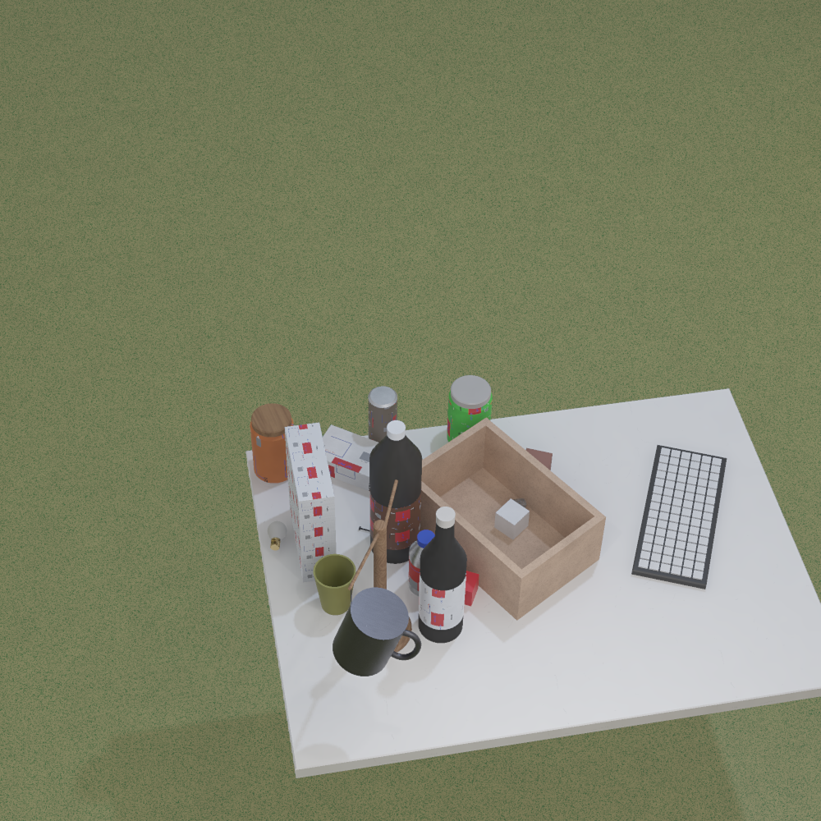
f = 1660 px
Query: How far from the camera would you say the cube at [511, 519] is?
(A) 19.7 feet
(B) 9.6 feet
(C) 4.6 feet
Result: B
Query: What's the distance to the box at [309, 496] from the camera position?
(A) 2.6 feet
(B) 4.8 feet
(C) 8.9 feet
(D) 1.4 feet
Result: C
Query: How far back from the lens is the cup at [334, 582]?
(A) 15.2 feet
(B) 5.7 feet
(C) 9.3 feet
(D) 24.8 feet
Result: C
Query: What distance separates the box at [309, 496] from the cube at [511, 519]?
(A) 2.0 feet
(B) 1.3 feet
Result: B
Query: Estimate the real-world distance between the cup at [334, 582] and the bulb at [276, 534].
(A) 4.9 feet
(B) 0.5 feet
(C) 2.3 feet
(D) 1.0 feet
Result: B
Query: checking depth order, point [733, 403] or point [141, 262] nearer the camera?
(A) point [733, 403]
(B) point [141, 262]
Result: A
Query: Is the bulb at [276, 534] at a shallower depth than point [318, 288]?
(A) No
(B) Yes
Result: B
Query: Tell me the distance between the camera and point [426, 601].
(A) 5.4 feet
(B) 8.9 feet
Result: B
